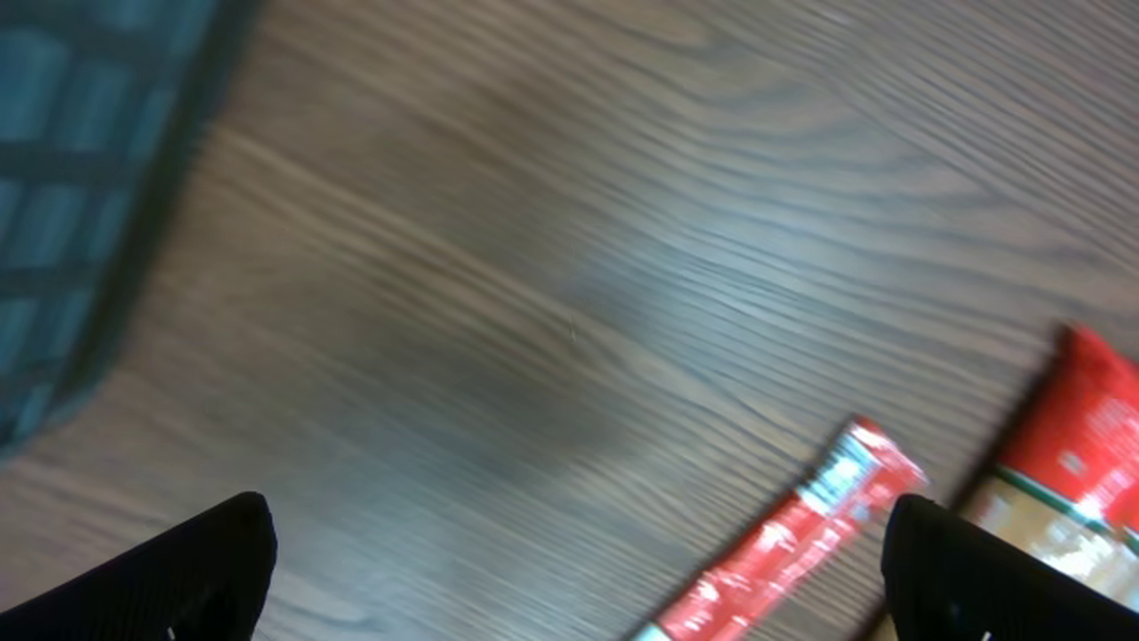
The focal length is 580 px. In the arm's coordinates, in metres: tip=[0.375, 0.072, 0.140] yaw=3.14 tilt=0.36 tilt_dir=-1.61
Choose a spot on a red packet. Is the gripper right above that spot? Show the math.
Red packet: pixel (867, 472)
Spot straight below the gripper: (565, 370)
Error right in the picture ≈ 0.124 m
Error up in the picture ≈ -0.040 m
Picture right, in the arm's axes = (cos(yaw), sin(yaw)) = (cos(3.14), sin(3.14)) = (-1.000, 0.002)
Picture up, in the arm's axes = (-sin(yaw), cos(yaw)) = (-0.002, -1.000)
Move = error right × picture right + error up × picture up = 0.124 × (-1.000, 0.002) + (-0.040) × (-0.002, -1.000) = (-0.124, 0.040) m
New position = tip + move = (0.375, 0.072) + (-0.124, 0.040) = (0.251, 0.112) m
Length of the move = √((-0.124)² + 0.040²) = 0.130 m
Lined up (within 0.02 m)? 0.130 ≥ 0.02, so no
